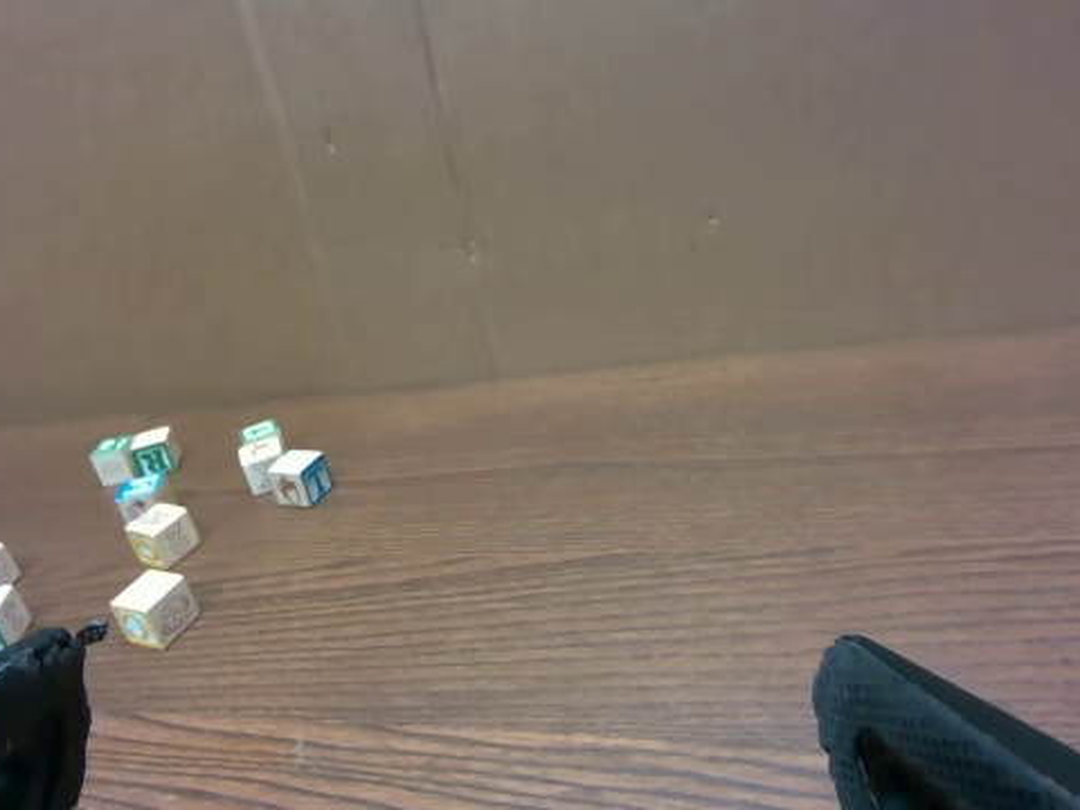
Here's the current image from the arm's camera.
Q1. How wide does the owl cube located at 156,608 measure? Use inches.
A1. 1.7in.

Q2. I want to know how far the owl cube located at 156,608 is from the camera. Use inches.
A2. 15.8in.

